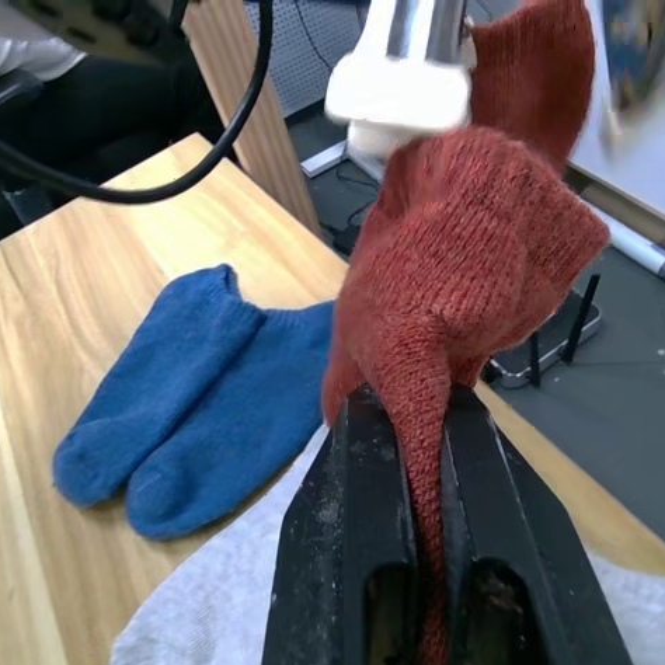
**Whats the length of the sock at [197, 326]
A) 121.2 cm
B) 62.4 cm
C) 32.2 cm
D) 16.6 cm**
D

